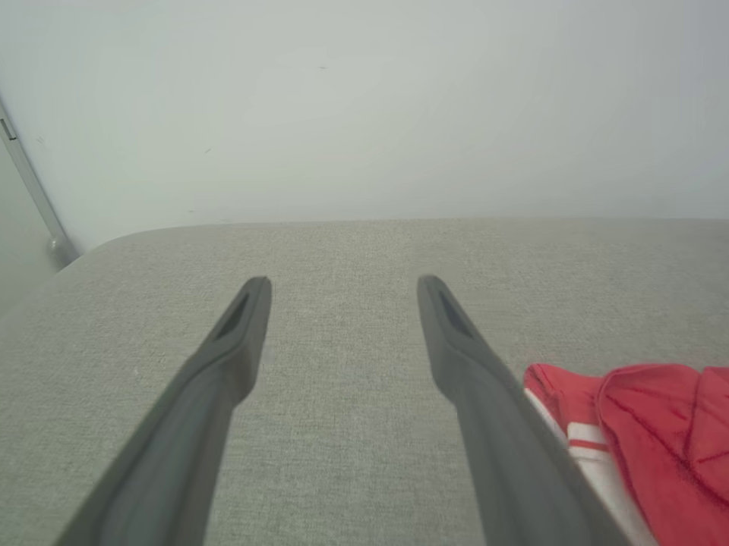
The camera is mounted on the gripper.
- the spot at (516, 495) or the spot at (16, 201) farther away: The spot at (16, 201).
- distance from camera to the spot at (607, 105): 55.0cm.
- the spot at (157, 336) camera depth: 28.9cm.
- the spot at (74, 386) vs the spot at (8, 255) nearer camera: The spot at (74, 386).
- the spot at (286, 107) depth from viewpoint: 57.9cm.
